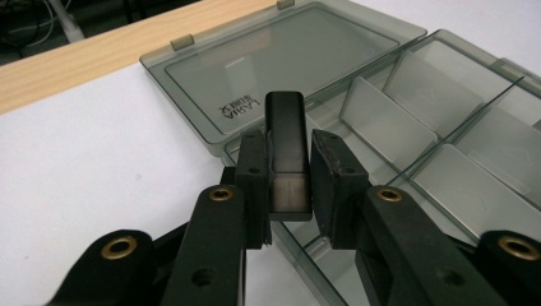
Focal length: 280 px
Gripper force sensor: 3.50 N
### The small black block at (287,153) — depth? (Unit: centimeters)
10.2 centimeters

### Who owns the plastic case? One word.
Unknown

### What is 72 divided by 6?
12

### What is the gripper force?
3.50 N

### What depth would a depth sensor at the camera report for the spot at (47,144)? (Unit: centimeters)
18.7 centimeters

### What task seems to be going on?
Moving a small object at a plastic case

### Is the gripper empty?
No, it's holding something

